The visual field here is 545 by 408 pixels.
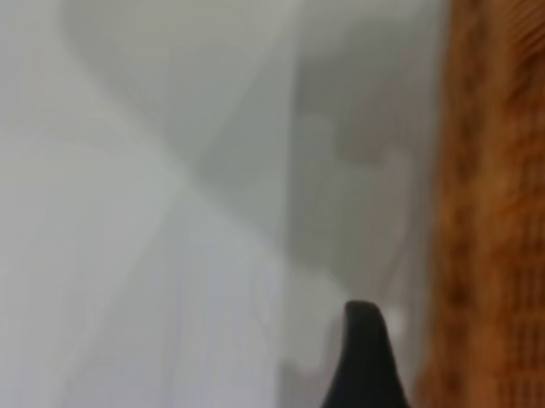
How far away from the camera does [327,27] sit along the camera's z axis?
0.910 ft

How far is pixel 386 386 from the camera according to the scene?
0.295 feet

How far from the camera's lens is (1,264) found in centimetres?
28.8

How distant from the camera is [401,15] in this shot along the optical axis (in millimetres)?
272

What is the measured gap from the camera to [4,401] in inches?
11.04

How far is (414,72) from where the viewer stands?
26.6 centimetres

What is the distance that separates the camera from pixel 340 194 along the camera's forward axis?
265 mm

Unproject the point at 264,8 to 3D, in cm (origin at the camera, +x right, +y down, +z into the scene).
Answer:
(-0.4, -10.1, 28.3)

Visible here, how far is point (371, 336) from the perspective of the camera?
10.6 centimetres

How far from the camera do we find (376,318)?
11.7 centimetres
